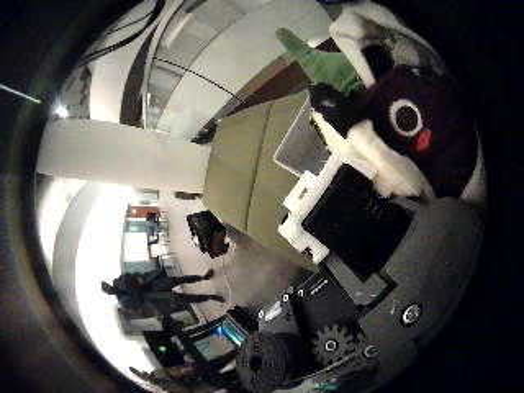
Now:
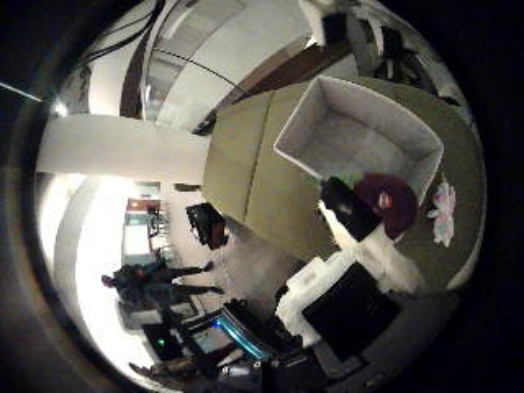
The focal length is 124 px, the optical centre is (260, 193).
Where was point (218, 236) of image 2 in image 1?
[218, 244]
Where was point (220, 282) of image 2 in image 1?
[220, 290]
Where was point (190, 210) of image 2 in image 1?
[190, 218]
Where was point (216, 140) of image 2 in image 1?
[217, 149]
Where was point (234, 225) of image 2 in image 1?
[235, 233]
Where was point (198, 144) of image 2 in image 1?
[199, 153]
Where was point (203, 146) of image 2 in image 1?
[204, 155]
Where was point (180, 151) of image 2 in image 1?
[181, 160]
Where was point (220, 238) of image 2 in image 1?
[220, 246]
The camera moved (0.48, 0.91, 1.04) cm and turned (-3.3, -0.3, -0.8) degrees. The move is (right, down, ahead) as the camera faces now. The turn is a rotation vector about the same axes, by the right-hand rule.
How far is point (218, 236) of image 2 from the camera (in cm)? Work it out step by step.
Match in image 1: (218, 244)
Lens distortion: small
Corrected for the turn = (218, 244) rotated by (3.3, 0.3, 0.8) degrees = (219, 235)
Disparity in x = 219 − 218 = 1 px, too small to triangulate
Depth ≈ 114.1 cm
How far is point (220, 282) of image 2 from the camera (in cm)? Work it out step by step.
Match in image 1: (220, 290)
Lens distortion: too large to triangulate
Depth ≈ 155.0 cm
